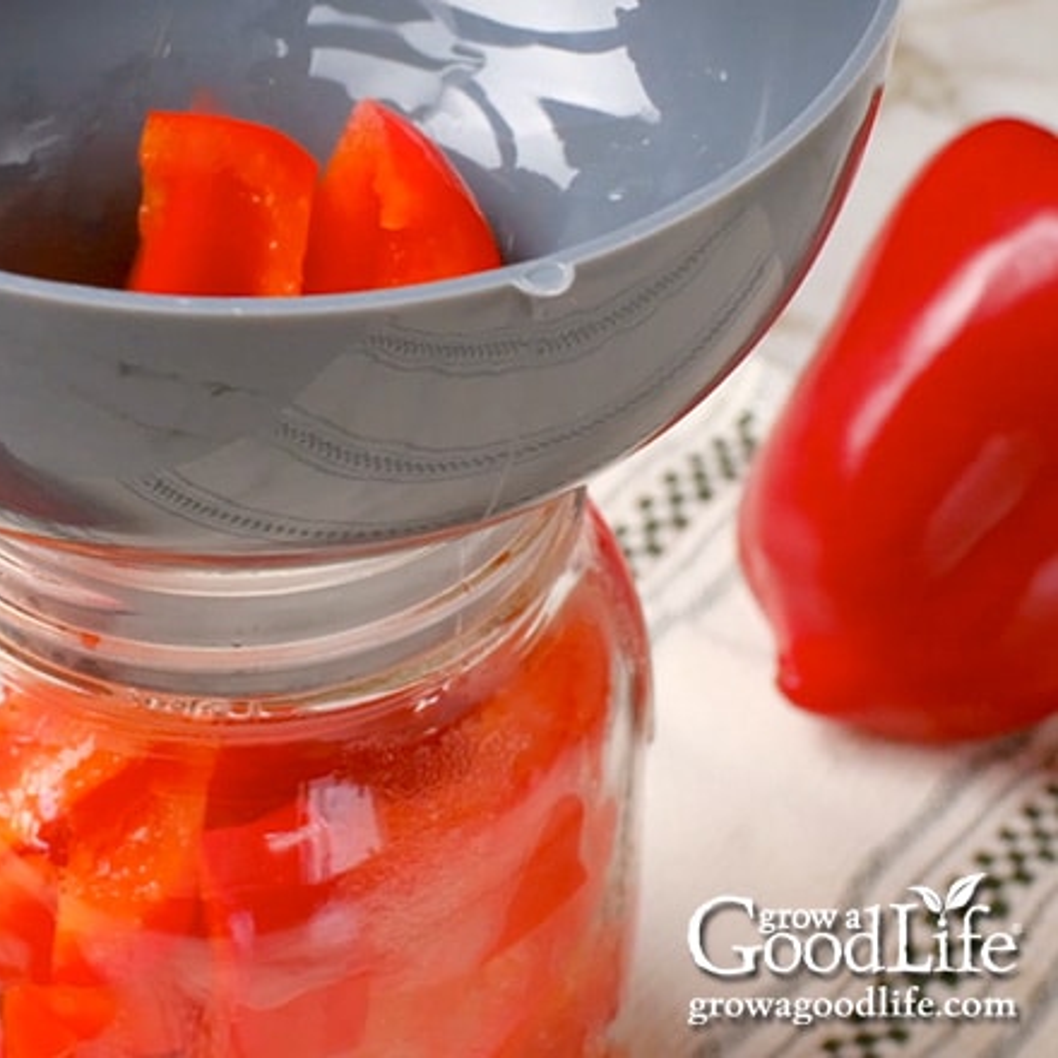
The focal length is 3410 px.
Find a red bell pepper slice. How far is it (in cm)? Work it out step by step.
Location: (393, 212)
Opposite edges: (337, 143), (448, 277)
Size in the image = √((448 - 337)² + (277 - 143)²) = 174 px
Real size ≈ 1.8 cm
Distance = focal length · real size / size in the image = 3410 · 1.8 / 174 = 35.3 cm
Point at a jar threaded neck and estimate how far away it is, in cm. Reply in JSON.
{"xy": [246, 607], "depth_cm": 34.3}
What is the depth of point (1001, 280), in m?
0.45
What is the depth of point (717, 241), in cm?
28.7
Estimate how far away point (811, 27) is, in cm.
32.4
